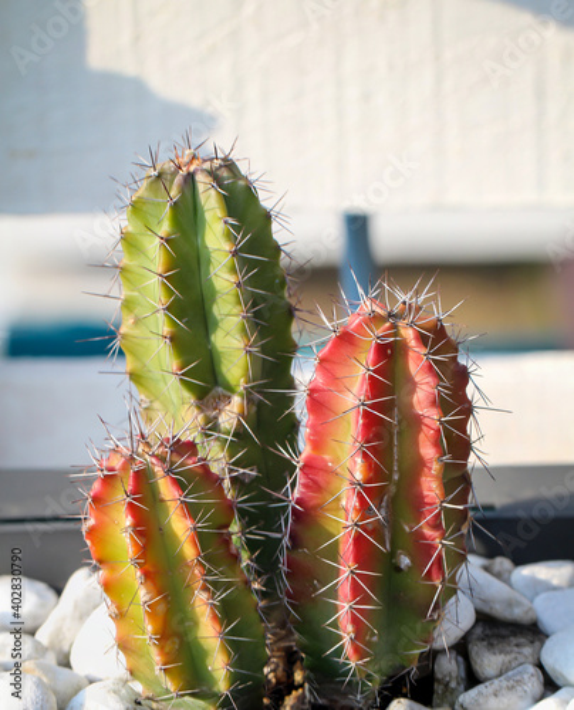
Judging by eye, the stone at 70,614 is 39 cm from the camera.
The estimated depth of the spot at pixel 409,334 from the camera is 30 cm.
The stone at 70,614 and the spot at pixel 306,476 are 12 cm apart.
The distance from the camera to the spot at pixel 317,581 comes out to 31 cm.
Seen from the camera, the spot at pixel 189,259 lies at a depth of 33 cm.
The distance from the camera to the spot at pixel 306,476 is 31 cm.
